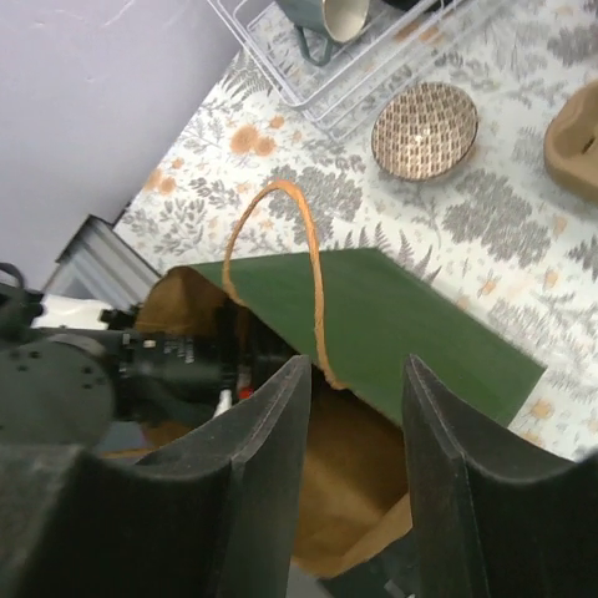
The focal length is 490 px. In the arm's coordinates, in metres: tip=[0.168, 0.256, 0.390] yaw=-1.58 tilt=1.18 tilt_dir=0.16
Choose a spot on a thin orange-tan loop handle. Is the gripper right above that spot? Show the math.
Thin orange-tan loop handle: at (318, 339)
Spot straight below the gripper: (507, 420)
Error right in the image ≈ -0.070 m
Error up in the image ≈ 0.034 m
Image right, in the arm's axes = (cos(yaw), sin(yaw)) = (cos(-1.58), sin(-1.58)) = (-0.009, -1.000)
Image up, in the arm's axes = (-sin(yaw), cos(yaw)) = (1.000, -0.009)
Move = error right · image right + error up · image up = -0.070 · (-0.009, -1.000) + 0.034 · (1.000, -0.009) = (0.035, 0.070) m
Goal = tip + move = (0.168, 0.256) + (0.035, 0.070) = (0.203, 0.326) m
Distance to move = √(0.035² + 0.070²) = 0.078 m
Lined up (within 0.02 m)? 0.078 ≥ 0.02, so no
